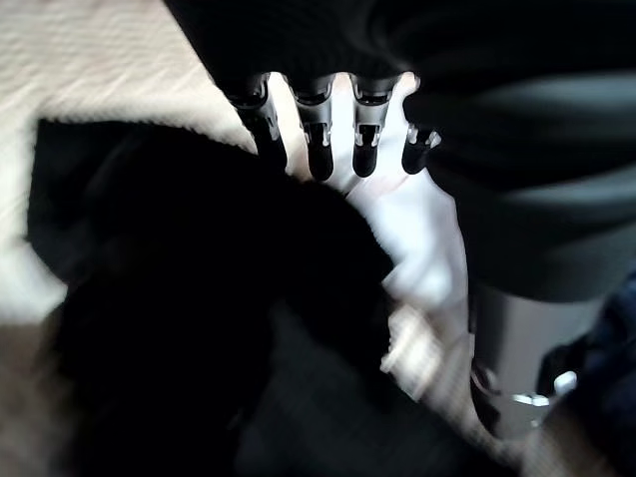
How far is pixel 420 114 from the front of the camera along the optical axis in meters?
0.062

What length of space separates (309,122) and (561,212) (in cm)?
12.2

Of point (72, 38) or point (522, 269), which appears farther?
point (72, 38)

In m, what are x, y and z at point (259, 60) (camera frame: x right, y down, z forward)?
(-0.014, -0.041, 0.075)

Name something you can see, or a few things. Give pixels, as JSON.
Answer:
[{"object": "black garment", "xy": [199, 318]}]

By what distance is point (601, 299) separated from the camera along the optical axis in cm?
6.5

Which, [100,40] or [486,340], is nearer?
[486,340]

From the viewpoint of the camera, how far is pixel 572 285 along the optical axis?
61mm

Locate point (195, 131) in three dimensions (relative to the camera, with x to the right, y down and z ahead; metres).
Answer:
(-0.083, -0.072, 0.218)

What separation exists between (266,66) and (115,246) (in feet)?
0.485

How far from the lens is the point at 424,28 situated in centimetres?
4.9

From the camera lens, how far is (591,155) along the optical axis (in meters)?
0.047

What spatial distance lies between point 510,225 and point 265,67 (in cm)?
6.5

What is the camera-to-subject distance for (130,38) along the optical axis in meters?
0.211

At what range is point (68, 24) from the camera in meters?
0.191

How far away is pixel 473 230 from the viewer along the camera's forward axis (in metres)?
0.066

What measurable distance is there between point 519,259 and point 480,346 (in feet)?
0.121
